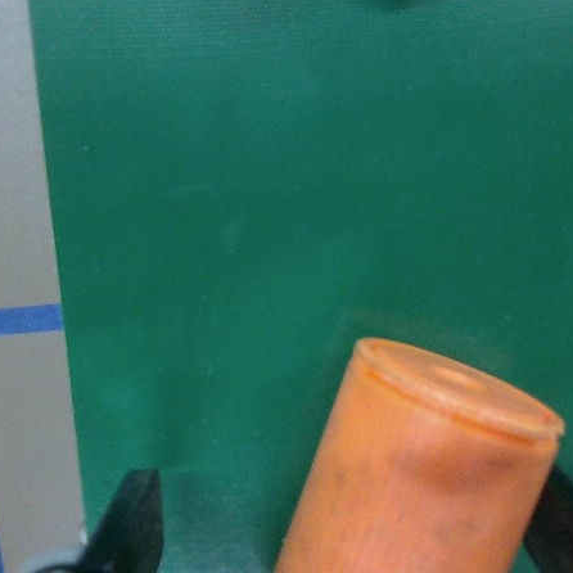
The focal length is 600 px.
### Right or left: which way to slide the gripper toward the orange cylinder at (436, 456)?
right

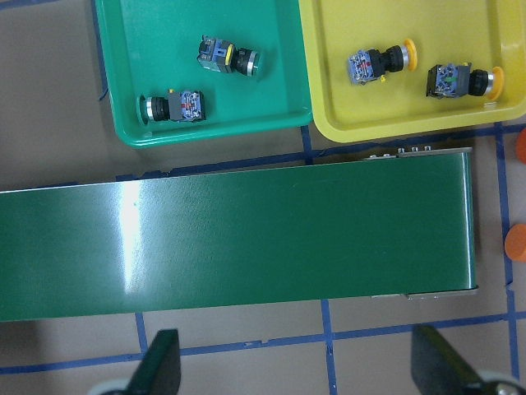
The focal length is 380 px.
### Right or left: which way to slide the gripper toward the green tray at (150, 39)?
left

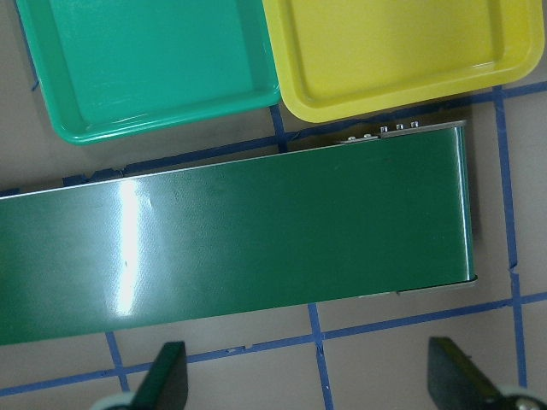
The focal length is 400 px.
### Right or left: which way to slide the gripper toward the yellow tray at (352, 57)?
right

